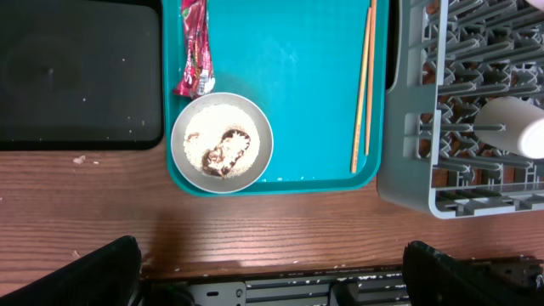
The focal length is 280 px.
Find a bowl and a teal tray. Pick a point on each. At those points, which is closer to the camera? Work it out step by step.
Bowl: at (214, 185), depth ≈ 34.1 cm
Teal tray: at (286, 42), depth ≈ 37.8 cm
Comparison: 34.1 < 37.8
Closer to the camera: bowl
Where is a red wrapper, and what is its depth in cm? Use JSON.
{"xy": [197, 83], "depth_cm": 31.9}
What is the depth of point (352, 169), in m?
0.414
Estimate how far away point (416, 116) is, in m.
0.356
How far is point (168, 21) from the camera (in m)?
0.333
